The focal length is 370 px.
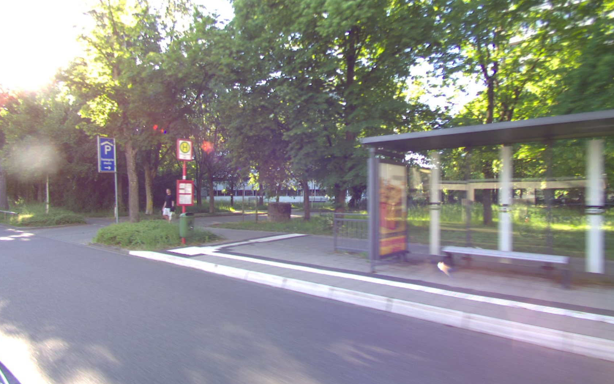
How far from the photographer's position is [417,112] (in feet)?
46.7

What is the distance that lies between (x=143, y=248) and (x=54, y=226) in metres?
11.6

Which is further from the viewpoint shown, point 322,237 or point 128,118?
point 128,118

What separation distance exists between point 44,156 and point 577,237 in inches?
936

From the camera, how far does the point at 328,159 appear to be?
1510 cm

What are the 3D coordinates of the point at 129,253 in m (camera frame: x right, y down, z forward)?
(-5.12, 1.72, 10.33)

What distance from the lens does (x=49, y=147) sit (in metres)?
19.5

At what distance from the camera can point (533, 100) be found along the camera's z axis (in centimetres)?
2377

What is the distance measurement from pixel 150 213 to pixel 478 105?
20.5 m

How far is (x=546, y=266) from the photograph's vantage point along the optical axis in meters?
6.33

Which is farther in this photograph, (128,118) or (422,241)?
(128,118)

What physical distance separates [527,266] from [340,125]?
9.01m

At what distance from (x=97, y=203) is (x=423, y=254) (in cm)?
2906

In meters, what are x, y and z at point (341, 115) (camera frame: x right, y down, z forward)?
(1.35, -2.92, 14.43)

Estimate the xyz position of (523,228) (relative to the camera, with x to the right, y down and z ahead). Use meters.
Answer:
(8.59, 1.40, 14.98)

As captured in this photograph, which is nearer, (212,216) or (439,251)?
(439,251)

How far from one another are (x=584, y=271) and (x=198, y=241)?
9.41 metres

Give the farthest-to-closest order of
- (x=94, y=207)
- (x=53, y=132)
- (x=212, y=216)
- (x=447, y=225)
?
1. (x=94, y=207)
2. (x=212, y=216)
3. (x=53, y=132)
4. (x=447, y=225)

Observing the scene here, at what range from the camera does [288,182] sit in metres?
17.2

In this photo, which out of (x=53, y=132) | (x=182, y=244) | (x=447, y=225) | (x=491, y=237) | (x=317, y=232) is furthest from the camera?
(x=53, y=132)

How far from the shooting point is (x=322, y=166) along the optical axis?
15726 mm

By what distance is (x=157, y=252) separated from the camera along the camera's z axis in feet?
32.0

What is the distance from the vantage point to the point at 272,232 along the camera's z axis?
14290 millimetres
